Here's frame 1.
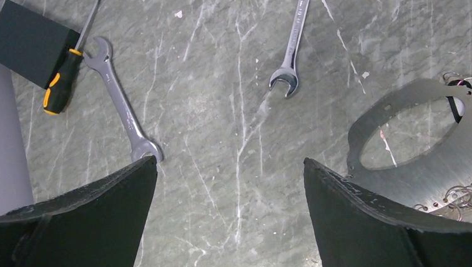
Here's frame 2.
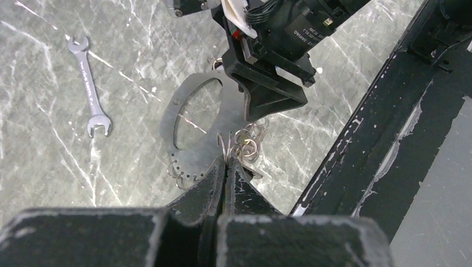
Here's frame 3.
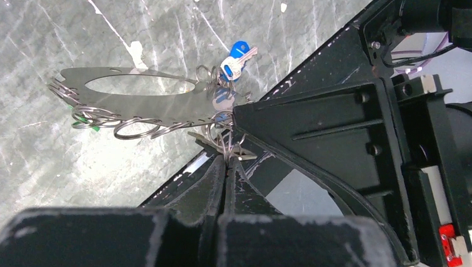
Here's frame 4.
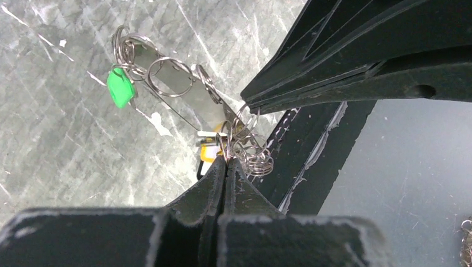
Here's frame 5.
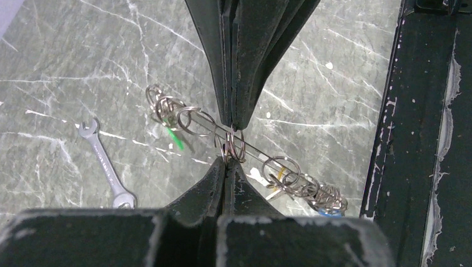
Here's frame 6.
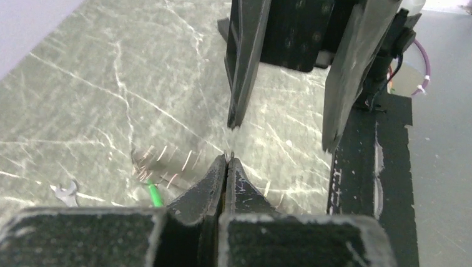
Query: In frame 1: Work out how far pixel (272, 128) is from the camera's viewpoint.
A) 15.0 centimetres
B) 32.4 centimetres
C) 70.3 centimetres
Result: B) 32.4 centimetres
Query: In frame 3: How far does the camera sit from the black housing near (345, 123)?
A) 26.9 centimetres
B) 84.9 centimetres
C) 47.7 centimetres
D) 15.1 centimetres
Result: D) 15.1 centimetres
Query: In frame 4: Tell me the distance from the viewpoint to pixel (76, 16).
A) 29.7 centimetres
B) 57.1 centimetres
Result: A) 29.7 centimetres
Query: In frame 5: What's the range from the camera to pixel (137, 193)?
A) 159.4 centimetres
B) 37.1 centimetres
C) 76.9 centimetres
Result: B) 37.1 centimetres
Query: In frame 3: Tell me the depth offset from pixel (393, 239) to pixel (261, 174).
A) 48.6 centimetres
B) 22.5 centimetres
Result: B) 22.5 centimetres
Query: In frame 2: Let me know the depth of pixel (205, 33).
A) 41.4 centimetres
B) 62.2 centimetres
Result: A) 41.4 centimetres
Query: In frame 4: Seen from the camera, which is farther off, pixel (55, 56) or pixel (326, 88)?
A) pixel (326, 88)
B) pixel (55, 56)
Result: B) pixel (55, 56)
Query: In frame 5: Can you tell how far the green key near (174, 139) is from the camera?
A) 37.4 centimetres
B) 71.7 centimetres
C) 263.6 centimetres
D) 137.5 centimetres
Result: A) 37.4 centimetres
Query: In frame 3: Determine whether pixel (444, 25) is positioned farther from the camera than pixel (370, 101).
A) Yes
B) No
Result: A) Yes
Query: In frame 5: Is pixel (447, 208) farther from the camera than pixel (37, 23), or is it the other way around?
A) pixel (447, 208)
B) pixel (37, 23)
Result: B) pixel (37, 23)
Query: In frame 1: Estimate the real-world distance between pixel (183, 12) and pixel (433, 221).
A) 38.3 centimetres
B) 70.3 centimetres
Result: A) 38.3 centimetres
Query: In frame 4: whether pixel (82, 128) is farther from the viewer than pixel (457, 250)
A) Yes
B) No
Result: B) No
